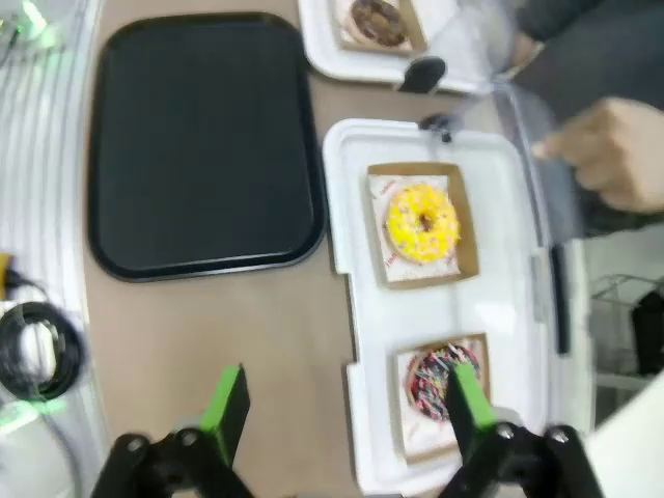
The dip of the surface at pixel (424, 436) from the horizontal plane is 8 deg.
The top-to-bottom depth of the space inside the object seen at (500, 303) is 1.0 in.
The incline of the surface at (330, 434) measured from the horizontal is 0 deg.
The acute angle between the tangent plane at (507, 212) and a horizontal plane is 3 deg.
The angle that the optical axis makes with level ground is 71 deg.
